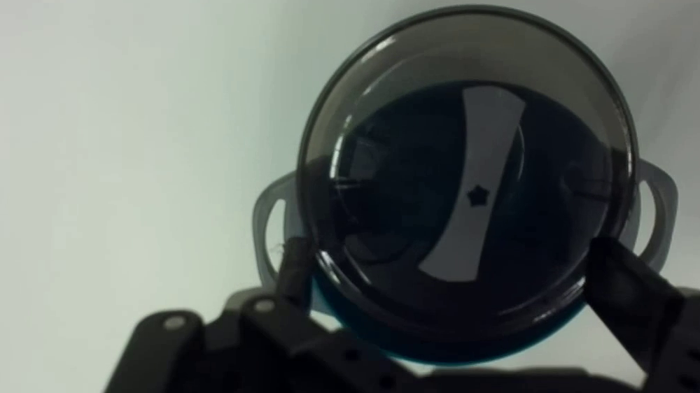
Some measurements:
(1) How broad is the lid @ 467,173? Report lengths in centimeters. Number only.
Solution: 11.0
